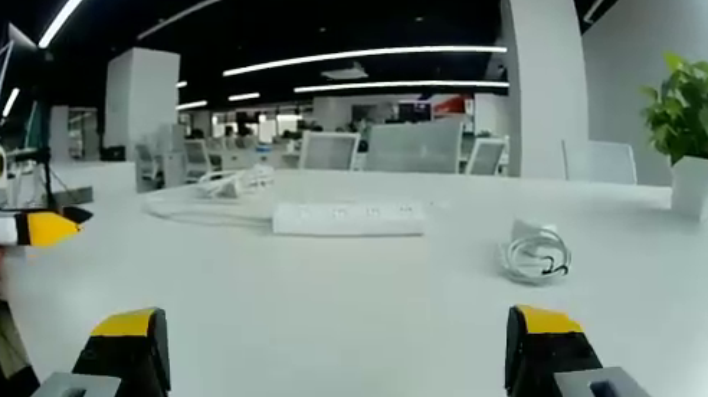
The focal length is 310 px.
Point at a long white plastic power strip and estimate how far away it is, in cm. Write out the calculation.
Position in the image: (348, 217)
Opposite edges: (272, 219), (425, 219)
Apparent size = 425 − 272 = 153 px
True size ≈ 19.7 cm
Distance = focal length × true size / apparent size = 310 × 19.7 / 153 = 39.9 cm
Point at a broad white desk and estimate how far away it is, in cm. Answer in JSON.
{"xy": [353, 325], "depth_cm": 18.8}
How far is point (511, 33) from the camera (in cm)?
220.3
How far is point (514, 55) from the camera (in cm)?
223.1
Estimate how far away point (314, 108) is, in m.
4.57
